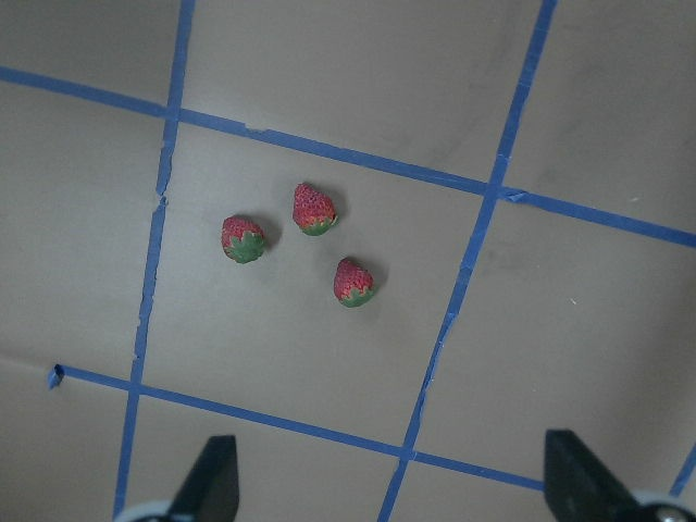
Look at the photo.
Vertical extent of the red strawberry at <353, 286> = 1.2 inches
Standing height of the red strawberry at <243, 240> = 1.2 inches
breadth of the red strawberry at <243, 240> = 1.2 inches
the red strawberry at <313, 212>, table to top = 1.1 inches
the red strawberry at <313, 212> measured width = 1.3 inches
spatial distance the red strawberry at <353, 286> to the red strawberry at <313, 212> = 2.4 inches
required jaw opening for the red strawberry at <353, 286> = 1.1 inches
